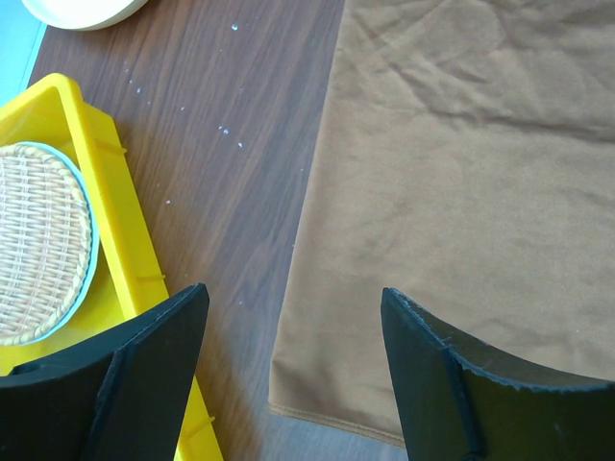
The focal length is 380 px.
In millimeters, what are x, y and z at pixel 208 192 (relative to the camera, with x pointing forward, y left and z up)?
(329, 93, 36)

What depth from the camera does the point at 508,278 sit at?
10.14 inches

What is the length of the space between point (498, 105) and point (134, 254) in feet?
0.982

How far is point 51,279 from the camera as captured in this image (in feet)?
1.068

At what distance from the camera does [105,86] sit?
0.370 metres

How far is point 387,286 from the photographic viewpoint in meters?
0.280

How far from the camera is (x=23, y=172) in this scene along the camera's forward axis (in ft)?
1.104

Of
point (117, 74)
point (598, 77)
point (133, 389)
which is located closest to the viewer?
point (133, 389)

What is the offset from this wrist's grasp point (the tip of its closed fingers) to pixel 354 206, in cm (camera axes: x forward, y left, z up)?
(14.4, -4.0, 4.5)

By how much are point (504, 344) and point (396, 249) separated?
3.88 inches

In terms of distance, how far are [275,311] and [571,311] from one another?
0.212m

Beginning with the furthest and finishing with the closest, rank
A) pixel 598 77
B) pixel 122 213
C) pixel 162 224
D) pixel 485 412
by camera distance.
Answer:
pixel 162 224, pixel 122 213, pixel 598 77, pixel 485 412

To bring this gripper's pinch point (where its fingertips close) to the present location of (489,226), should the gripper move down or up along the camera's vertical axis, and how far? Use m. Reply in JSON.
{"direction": "up", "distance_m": 0.030}

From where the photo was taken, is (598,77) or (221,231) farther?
(221,231)

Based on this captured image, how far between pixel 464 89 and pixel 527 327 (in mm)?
174

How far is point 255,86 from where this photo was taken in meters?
0.323

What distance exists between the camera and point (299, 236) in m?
0.303

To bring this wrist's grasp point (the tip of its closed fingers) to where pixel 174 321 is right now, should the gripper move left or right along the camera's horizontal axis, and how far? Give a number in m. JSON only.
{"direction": "left", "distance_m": 0.034}

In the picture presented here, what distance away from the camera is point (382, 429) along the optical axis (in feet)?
0.908

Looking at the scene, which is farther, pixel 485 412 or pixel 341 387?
pixel 341 387

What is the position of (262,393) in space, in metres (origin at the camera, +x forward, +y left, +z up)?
(0.304, 0.042, -0.130)

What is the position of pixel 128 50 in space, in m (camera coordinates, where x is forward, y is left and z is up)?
(0.364, 0.182, 0.180)

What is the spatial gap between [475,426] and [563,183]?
242mm

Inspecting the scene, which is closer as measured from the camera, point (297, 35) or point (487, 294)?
point (487, 294)

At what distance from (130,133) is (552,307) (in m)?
0.383

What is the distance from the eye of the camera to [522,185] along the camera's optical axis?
258mm

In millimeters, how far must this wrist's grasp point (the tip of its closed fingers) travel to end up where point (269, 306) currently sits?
165
